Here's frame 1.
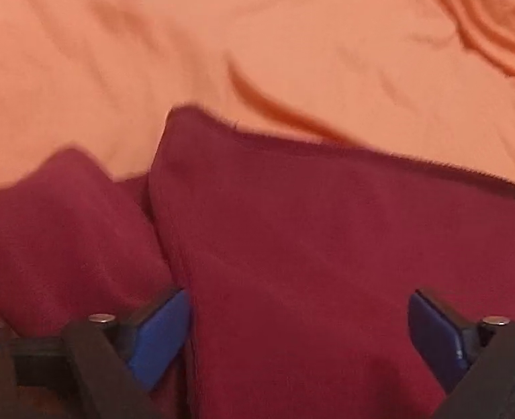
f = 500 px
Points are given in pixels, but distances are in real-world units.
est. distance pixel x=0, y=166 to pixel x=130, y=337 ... 19.2 centimeters.
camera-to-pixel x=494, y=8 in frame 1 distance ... 75.9 centimeters.
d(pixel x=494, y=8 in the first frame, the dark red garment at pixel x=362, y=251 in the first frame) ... 70.8 centimeters.
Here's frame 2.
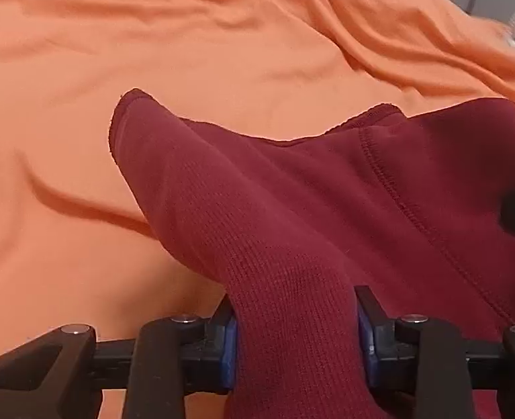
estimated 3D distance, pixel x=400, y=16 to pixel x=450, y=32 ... 8.9 centimeters.
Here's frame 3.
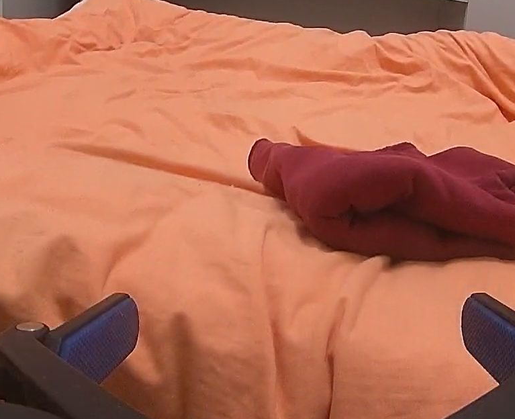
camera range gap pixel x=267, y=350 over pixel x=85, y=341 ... 9.1 centimeters.
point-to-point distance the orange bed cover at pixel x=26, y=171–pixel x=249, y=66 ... 87.9 centimeters.
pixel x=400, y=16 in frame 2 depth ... 76.1 centimeters.
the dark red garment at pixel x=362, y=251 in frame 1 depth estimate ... 27.6 centimeters.
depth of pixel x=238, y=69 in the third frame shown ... 109.6 centimeters.
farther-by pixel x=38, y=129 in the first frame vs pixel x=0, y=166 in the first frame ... 3.8 centimeters.
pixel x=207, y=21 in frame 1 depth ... 45.2 centimeters.
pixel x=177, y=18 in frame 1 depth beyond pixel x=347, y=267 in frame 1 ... 17.7 centimeters.
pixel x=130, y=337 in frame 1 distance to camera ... 11.0 centimeters.
